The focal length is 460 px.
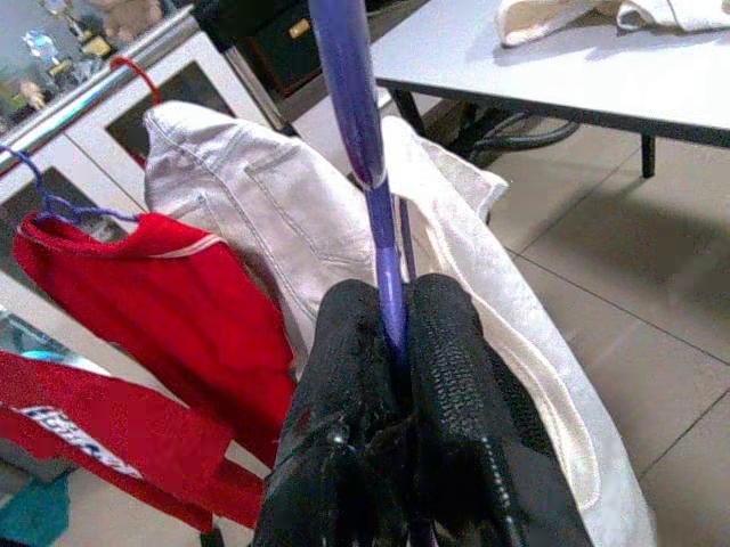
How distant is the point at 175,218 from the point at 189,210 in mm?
24

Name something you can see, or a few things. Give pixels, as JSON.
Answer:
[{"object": "thin purple plastic hanger", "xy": [353, 115]}]

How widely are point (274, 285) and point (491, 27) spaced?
42.0cm

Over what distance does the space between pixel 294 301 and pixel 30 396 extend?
299 millimetres

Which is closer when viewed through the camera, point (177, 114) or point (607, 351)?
point (177, 114)

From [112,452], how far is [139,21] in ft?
3.785

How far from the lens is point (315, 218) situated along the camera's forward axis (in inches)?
18.92

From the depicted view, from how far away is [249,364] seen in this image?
60.7 centimetres

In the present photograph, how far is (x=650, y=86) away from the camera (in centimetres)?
36.7

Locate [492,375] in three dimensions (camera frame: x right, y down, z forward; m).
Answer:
(0.019, 0.016, 0.065)

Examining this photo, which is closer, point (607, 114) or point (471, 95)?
point (607, 114)

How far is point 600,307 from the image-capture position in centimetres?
97.7

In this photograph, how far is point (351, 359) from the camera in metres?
0.069

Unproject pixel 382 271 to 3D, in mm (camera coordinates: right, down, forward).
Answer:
(4, 1, 82)

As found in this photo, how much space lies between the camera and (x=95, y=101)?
0.907 meters

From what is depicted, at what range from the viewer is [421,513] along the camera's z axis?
0.062 m

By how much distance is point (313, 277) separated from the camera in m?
0.536

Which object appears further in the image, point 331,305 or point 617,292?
point 617,292
